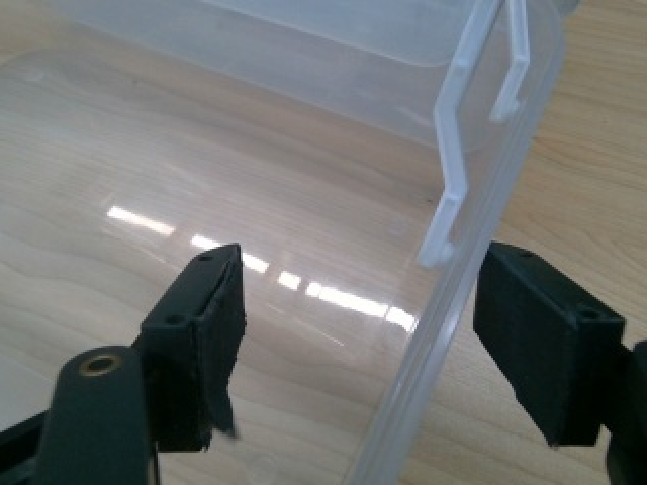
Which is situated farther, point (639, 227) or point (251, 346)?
point (639, 227)

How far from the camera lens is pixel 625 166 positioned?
0.758ft

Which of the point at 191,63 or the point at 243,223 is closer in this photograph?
the point at 243,223

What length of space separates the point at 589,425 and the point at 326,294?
0.132 metres

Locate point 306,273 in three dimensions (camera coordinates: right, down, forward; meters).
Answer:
(-0.008, 0.014, 0.202)

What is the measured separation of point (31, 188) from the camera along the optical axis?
23.1 cm

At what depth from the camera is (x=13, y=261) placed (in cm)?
20.8

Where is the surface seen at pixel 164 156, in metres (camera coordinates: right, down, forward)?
(-0.087, -0.047, 0.242)

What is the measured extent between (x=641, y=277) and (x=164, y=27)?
319 mm

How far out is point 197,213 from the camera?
22.1 centimetres

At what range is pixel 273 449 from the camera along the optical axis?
6.45 inches

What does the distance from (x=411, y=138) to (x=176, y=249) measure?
0.454 ft

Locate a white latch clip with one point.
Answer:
(449, 124)

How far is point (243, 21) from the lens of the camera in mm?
301

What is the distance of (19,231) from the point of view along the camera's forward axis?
0.711 feet

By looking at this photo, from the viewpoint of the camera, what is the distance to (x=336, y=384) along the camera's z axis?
0.176m

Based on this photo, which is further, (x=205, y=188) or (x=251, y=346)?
(x=205, y=188)

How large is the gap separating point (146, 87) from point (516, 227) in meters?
0.230
